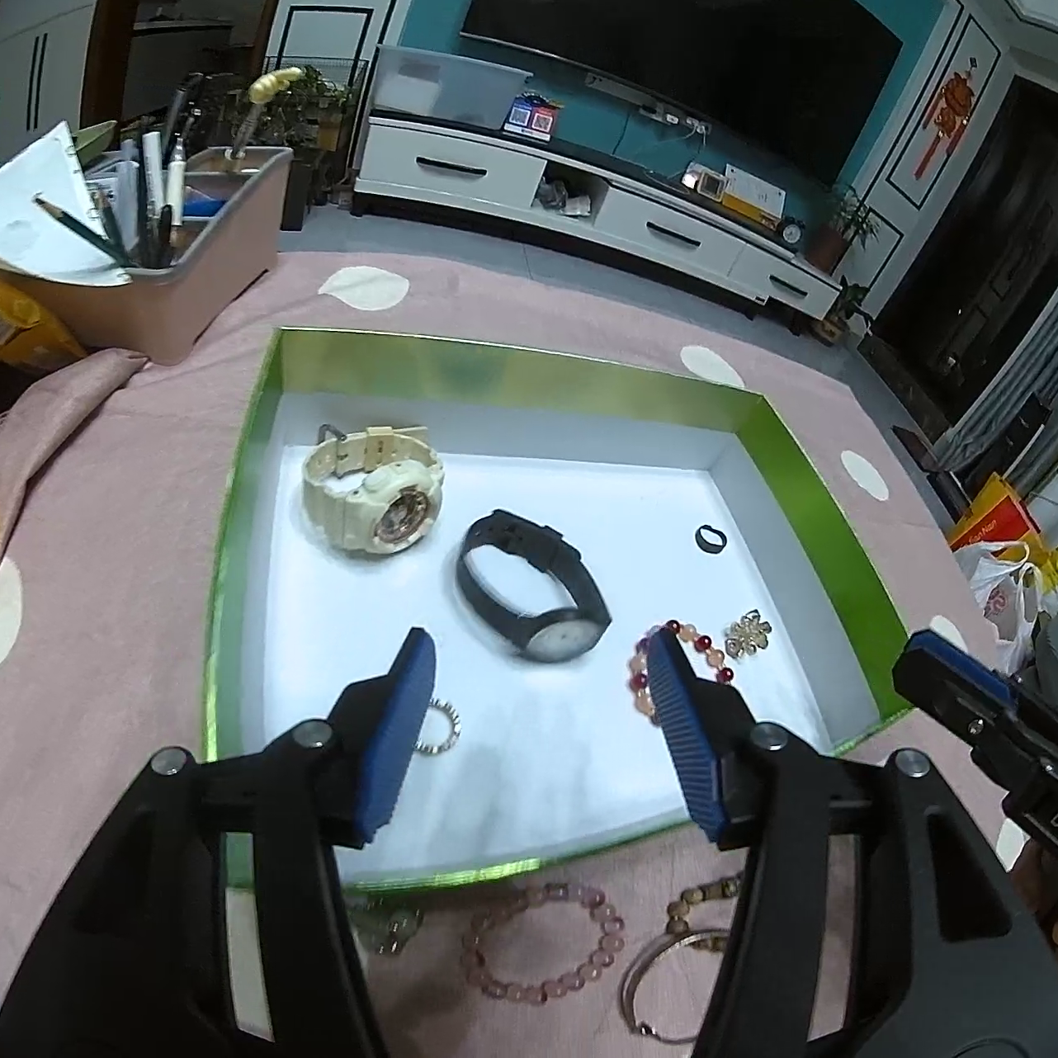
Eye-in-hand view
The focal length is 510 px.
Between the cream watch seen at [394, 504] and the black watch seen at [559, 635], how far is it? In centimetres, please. Somewhere around 8.6 cm.
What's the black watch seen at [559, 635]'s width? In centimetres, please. It's about 7.6 cm across.
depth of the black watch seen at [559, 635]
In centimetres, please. It's about 19.7 cm away.
